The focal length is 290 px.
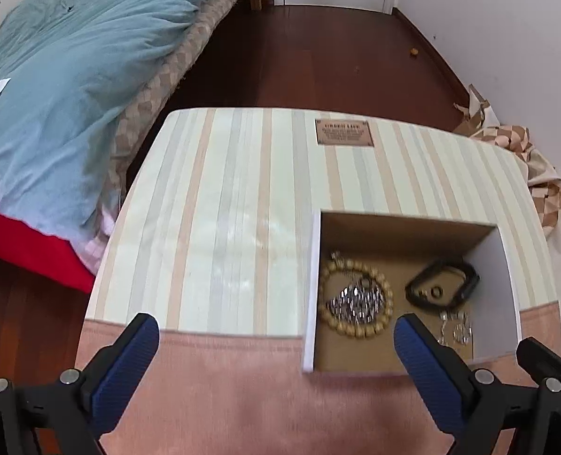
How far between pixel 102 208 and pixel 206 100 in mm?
933

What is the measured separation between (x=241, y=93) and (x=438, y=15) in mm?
1257

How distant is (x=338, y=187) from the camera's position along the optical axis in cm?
31.9

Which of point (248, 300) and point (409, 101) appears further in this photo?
point (409, 101)

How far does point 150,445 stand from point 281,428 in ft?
0.404

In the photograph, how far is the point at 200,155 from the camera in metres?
0.347

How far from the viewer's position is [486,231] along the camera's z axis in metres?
0.220

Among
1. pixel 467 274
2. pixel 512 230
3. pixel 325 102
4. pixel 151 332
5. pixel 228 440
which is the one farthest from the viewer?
pixel 325 102

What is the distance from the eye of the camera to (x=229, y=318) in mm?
250

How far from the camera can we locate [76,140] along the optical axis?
27.2 cm

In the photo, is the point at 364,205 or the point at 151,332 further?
the point at 364,205

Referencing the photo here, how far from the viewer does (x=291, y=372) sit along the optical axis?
22.6 cm

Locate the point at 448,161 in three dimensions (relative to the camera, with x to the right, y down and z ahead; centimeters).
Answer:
(23.2, -9.1, 34.2)

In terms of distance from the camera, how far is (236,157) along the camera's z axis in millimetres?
344

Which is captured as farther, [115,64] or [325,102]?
[325,102]

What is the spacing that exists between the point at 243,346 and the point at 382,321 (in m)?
0.126

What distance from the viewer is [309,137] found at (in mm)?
359

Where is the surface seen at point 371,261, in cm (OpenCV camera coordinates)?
(8.9, 3.3, 27.0)

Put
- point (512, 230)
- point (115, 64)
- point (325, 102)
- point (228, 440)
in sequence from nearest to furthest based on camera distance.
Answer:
1. point (228, 440)
2. point (512, 230)
3. point (115, 64)
4. point (325, 102)

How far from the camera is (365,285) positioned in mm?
258

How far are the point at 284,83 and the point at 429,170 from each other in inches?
40.37

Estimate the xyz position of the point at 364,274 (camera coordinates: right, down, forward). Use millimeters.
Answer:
(80, 44, 264)

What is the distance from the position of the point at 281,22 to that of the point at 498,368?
2.056 metres
